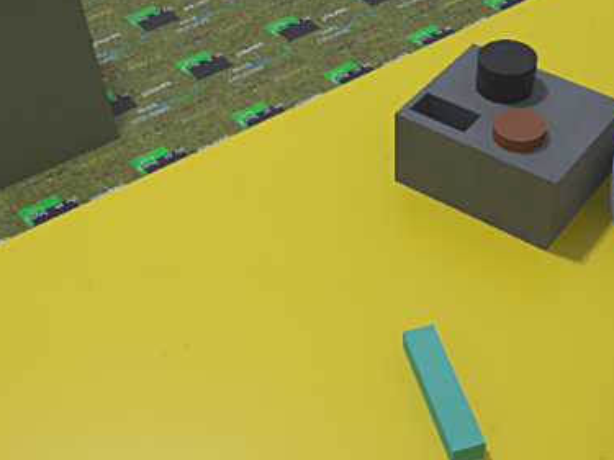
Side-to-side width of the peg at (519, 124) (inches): 1.4 inches
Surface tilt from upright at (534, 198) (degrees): 0 degrees
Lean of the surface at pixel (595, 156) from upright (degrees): 0 degrees
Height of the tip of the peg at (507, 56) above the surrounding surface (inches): 1.0 inches
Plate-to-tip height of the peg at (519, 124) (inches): 0.4 inches
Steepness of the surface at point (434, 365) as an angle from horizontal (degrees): 0 degrees
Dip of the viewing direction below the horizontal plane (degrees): 44 degrees
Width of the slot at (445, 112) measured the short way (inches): 0.9 inches
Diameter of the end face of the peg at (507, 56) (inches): 1.7 inches
